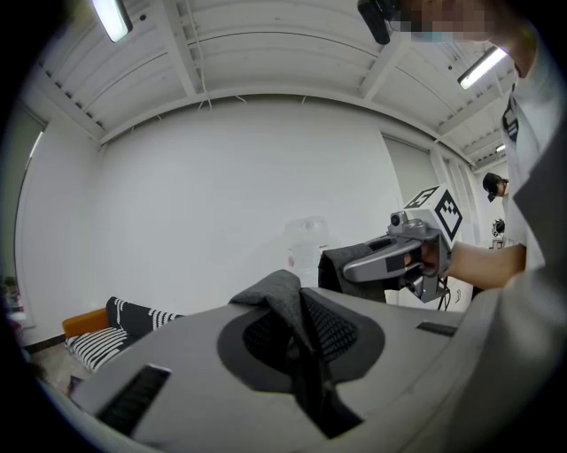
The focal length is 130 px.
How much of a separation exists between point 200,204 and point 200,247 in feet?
1.058

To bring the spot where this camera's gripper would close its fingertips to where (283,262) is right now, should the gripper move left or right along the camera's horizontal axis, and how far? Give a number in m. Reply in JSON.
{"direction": "left", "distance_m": 0.069}

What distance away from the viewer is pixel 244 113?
1083 mm

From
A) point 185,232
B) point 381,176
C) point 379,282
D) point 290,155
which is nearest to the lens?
point 379,282

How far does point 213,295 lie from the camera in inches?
31.86

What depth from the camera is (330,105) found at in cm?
124.8

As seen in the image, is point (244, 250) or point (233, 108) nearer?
point (244, 250)

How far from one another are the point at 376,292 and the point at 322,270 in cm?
8.4

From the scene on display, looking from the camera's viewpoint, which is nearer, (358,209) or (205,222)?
(205,222)

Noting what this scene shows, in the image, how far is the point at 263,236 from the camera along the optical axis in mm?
924

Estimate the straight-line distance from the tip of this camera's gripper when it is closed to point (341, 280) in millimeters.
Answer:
74

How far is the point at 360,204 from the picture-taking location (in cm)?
106.9

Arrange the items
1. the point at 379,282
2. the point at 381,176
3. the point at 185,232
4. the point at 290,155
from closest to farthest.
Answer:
the point at 379,282, the point at 185,232, the point at 290,155, the point at 381,176

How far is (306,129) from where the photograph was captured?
3.700 feet

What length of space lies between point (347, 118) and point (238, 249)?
1.776m

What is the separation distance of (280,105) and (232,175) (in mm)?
966

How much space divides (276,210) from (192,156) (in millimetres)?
917

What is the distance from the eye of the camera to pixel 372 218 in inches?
41.98

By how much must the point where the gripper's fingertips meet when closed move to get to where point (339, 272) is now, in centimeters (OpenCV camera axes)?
(5.3, 1.0, 4.7)

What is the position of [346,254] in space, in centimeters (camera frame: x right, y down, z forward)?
(7.4, 4.2, 16.8)

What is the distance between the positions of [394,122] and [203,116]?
2454 millimetres

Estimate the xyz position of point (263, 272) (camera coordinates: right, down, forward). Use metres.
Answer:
(-0.196, 0.351, 0.883)

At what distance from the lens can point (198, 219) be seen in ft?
2.888

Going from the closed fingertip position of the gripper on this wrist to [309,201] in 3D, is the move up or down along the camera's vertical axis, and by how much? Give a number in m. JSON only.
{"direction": "up", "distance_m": 0.219}

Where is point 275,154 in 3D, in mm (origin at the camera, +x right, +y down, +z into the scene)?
(-132, -575, 1041)

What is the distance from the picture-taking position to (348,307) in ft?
0.217

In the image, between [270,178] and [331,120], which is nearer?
[270,178]
